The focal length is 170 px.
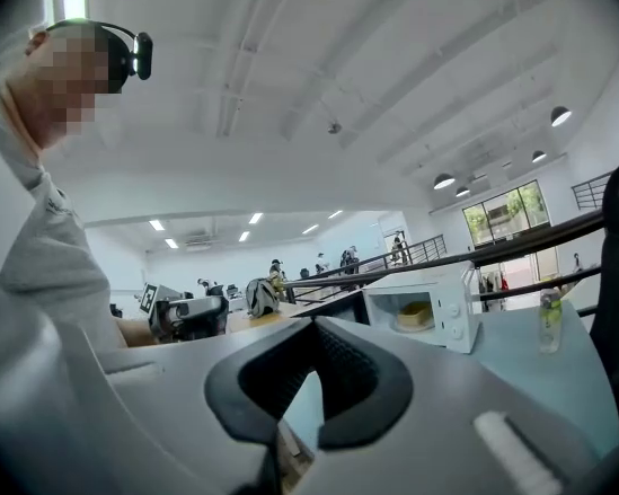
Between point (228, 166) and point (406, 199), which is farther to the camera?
point (406, 199)

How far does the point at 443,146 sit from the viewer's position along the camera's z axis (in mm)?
3499

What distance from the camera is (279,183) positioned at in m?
2.798

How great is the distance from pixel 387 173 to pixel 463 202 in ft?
11.155

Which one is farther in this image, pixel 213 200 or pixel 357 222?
pixel 357 222

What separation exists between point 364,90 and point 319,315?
135.65 inches

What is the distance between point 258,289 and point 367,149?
4.047 metres

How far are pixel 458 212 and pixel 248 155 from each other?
285.81 inches

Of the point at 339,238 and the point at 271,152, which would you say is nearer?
the point at 271,152

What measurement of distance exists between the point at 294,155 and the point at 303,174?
1.428 feet

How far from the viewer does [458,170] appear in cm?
436.8

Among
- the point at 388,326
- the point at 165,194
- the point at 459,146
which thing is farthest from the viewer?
the point at 459,146

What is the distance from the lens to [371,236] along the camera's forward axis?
17.182 ft

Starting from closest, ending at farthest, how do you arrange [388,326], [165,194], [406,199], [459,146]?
1. [388,326]
2. [165,194]
3. [459,146]
4. [406,199]

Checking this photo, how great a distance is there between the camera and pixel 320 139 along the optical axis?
10.876 feet

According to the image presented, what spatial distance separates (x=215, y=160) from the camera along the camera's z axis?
2.282 metres

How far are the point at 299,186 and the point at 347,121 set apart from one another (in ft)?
5.547

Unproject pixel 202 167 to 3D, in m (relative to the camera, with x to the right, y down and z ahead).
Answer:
(-1.618, -1.176, 2.167)

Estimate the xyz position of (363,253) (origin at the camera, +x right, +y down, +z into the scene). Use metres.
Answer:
(1.673, 0.185, 5.135)

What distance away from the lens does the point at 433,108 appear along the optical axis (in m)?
2.454

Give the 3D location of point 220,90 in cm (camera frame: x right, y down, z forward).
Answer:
(-106.8, -181.3, 140.6)

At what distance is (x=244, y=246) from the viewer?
5.036 meters

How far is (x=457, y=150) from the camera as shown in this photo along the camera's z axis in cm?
356.6
